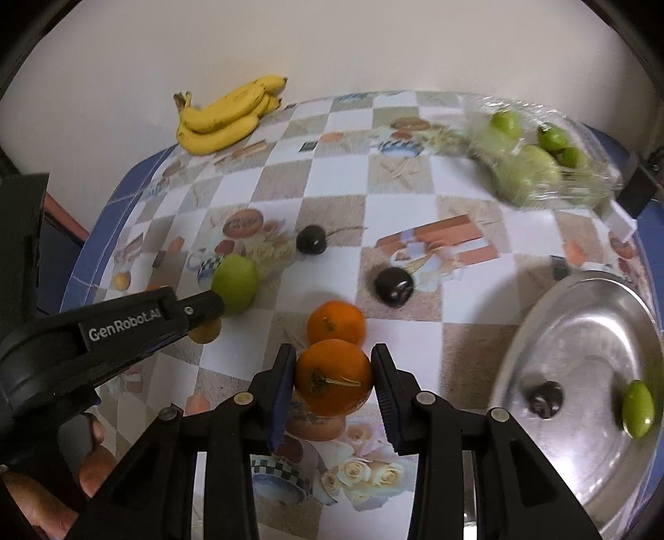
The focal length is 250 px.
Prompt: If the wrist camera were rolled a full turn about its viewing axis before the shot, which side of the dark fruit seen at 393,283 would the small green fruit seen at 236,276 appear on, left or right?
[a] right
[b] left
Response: b

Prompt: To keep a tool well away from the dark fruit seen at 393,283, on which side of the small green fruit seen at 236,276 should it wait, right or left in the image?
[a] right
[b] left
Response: b

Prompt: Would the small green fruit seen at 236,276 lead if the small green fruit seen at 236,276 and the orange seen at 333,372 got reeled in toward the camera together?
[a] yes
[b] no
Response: b

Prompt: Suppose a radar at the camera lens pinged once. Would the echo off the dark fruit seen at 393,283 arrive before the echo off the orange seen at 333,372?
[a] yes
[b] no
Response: b

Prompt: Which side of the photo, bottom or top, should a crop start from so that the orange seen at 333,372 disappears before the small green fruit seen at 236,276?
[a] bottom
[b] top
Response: a

